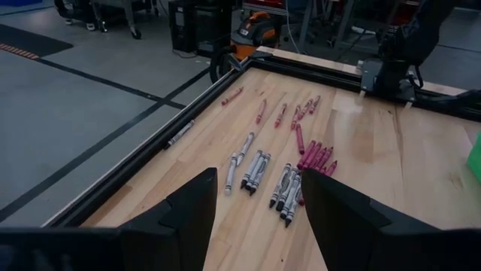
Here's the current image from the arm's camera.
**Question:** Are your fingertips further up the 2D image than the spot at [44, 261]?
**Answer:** Yes

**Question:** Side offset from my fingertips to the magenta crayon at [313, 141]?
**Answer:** 11.8 cm right

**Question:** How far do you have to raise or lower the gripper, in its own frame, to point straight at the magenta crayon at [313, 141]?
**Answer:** 10.3 cm down

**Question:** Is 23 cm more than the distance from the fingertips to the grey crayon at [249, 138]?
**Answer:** No

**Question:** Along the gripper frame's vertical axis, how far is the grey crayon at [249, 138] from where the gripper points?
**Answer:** 9.8 cm down

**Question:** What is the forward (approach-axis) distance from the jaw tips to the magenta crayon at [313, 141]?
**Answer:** 32.0 cm

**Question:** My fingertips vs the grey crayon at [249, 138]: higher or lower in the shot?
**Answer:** Lower

